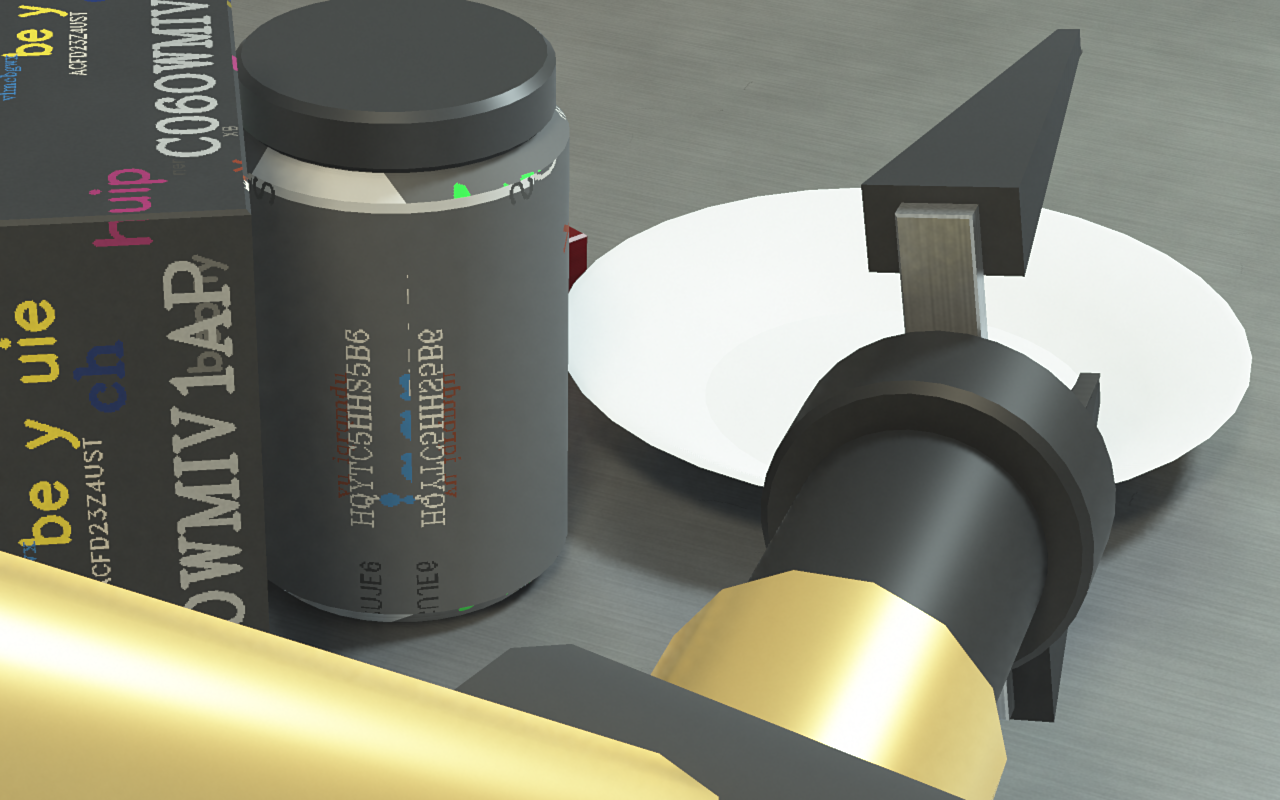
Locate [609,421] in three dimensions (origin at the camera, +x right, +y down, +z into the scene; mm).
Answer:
(-8, 6, 903)

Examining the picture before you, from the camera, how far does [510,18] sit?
0.797 metres

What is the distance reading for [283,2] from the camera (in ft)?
3.814

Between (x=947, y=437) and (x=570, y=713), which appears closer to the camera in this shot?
(x=570, y=713)

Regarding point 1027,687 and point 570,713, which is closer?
point 570,713

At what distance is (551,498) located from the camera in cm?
81.7

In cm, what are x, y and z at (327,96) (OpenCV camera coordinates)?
(-7.0, -6.8, 75.5)

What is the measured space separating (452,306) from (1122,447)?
201mm

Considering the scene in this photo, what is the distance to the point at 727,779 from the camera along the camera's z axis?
470 mm

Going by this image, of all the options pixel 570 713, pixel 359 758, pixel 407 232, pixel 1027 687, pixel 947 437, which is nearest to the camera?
pixel 359 758

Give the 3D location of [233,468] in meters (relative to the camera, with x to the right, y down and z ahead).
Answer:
(-0.071, 0.012, 0.586)

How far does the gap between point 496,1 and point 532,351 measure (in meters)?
0.399

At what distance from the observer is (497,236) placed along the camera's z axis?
76.6 centimetres

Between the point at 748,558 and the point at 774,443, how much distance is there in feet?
0.173

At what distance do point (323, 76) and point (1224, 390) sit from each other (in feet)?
0.852

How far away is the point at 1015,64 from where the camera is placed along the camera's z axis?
0.682 meters

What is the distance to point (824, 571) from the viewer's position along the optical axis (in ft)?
1.799

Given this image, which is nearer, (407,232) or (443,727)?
(443,727)

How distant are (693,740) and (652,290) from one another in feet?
1.521

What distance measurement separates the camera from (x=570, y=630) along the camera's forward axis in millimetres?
811

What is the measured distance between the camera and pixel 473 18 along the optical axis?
79.7 centimetres

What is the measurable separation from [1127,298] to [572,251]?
0.508ft

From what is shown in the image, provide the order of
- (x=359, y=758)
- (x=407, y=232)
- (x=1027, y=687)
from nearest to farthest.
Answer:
(x=359, y=758) < (x=1027, y=687) < (x=407, y=232)
